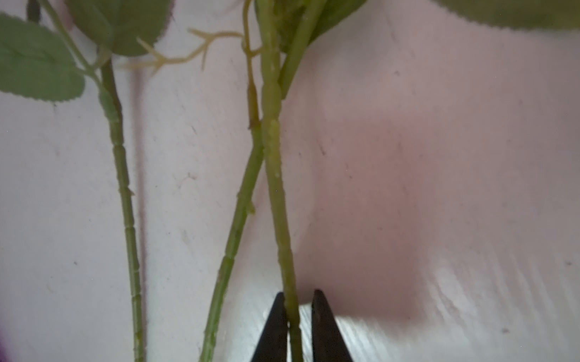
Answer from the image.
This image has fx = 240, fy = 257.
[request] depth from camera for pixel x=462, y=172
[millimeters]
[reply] 74
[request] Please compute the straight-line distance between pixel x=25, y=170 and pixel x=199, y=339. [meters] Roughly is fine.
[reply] 0.14
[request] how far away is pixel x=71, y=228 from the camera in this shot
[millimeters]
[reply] 137
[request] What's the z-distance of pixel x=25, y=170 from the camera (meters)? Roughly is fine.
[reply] 0.14
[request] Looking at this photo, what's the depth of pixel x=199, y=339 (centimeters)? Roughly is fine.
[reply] 12
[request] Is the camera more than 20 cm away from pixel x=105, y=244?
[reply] No
